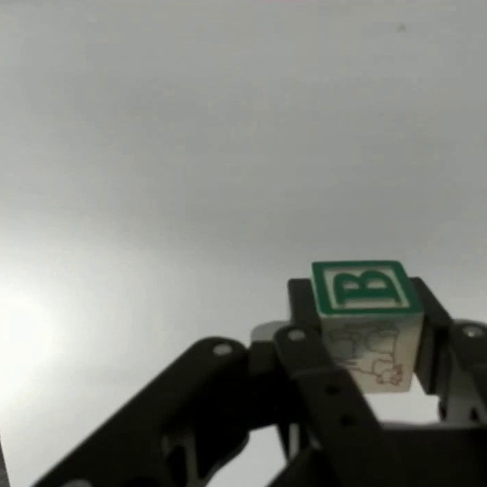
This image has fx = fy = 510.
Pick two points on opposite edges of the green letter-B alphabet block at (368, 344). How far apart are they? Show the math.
Real size ≈ 4.2 cm
Opposite edges: (367, 261), (369, 393)
Size in pixels = √((369 − 367)² + (393 − 261)²) = 132 px
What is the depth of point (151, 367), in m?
0.334
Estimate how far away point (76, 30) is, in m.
0.246
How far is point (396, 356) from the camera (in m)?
0.148
